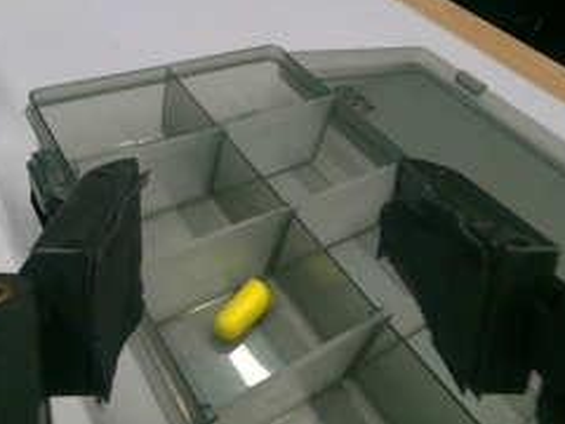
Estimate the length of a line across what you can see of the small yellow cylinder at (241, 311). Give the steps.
Actual size ≈ 2.4 cm
Edge pixels: (217, 335), (264, 289)
Size in the image = sqrt((264 - 217)^2 + (335 - 289)^2) = 66 px
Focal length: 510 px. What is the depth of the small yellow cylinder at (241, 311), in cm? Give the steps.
Distance = focal length * actual size / size in the image = 510 * 2.4 / 66 = 18.5 cm
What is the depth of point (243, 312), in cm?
18.2
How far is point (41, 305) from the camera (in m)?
0.07
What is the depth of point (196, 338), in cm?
18.5
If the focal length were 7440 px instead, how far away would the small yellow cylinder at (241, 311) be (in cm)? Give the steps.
Distance = focal length * actual size / size in the image = 7440 * 2.4 / 66 = 270.5 cm
